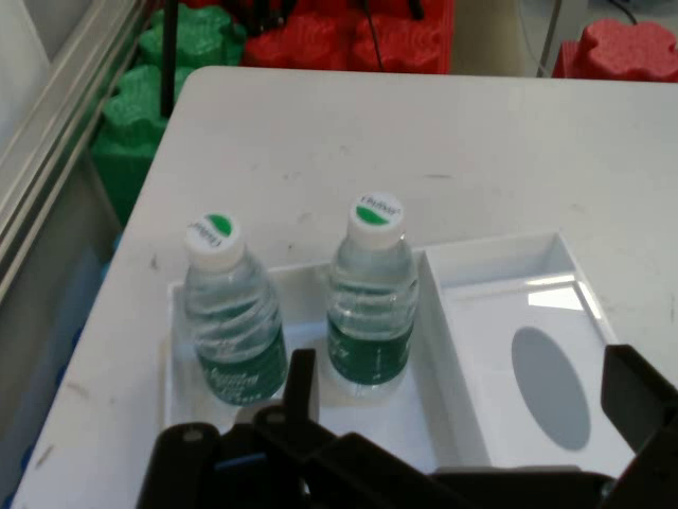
1. Does the cap at x=215, y=243 come after or before the image centre in a left-to-right scan?
before
2. Measuring distance in pixels from the image's bottom edge, which of the bottle at x=234, y=322 or the cap at x=215, y=243 is closer?
the bottle
3. Suppose the tray at x=500, y=387 gets nudged to the left in the picture; would it end up more centred?
yes
